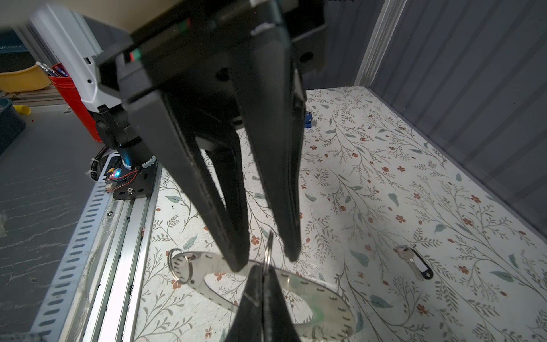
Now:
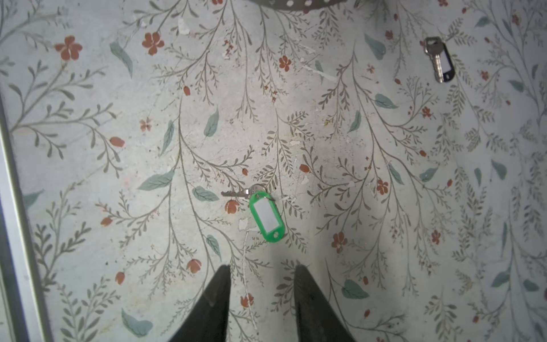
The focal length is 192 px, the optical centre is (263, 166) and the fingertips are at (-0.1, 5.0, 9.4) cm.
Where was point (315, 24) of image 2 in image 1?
[314, 247]
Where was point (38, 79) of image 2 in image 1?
[158, 302]
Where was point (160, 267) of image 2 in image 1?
out of view
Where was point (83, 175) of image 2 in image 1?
out of view
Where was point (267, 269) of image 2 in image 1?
out of view
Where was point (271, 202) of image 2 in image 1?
out of view
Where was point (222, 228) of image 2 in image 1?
out of view
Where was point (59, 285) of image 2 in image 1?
out of view
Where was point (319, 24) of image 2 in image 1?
[317, 248]
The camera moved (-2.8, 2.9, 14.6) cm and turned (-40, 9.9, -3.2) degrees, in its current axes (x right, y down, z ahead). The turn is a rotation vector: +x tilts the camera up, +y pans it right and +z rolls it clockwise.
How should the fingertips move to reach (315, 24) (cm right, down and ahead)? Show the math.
In image 1: (314, 247)
Lens distortion: small, but non-square pixels can throw off triangulation
Depth by eye ≈ 20.6 cm
Right of the camera ≈ 5.6 cm
Down from the camera ≈ -14.3 cm
Offset = (right, down, depth) - fingertips = (5.6, -14.3, 20.6) - (-0.1, 5.0, 9.4) = (5.7, -19.3, 11.2) cm
Between the fingers? no
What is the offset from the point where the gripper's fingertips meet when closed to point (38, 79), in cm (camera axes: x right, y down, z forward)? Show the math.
In image 1: (158, 302)
Lens distortion: small
Corrected for the turn = (158, 302) rotated by (40, -9.9, 3.2) degrees = (132, 149)
Parallax in x = 132 - 38 = 94 px
Pixels from centre = 132 - 263 = -131 px
Depth = (focal length × move right - pixels from centre × move ahead) / parallax = (192 × (-2.8) - (-131) × 14.6) / 94 = (-537.6 - (-1912.6)) / 94 = 1375 / 94 = 14.6 cm
Right of the camera ≈ -17.2 cm
Down from the camera ≈ -6.2 cm
Offset = (right, down, depth) - fingertips = (-17.2, -6.2, 14.6) - (-0.1, 5.0, 9.4) = (-17.1, -11.2, 5.2) cm
Between the fingers? no
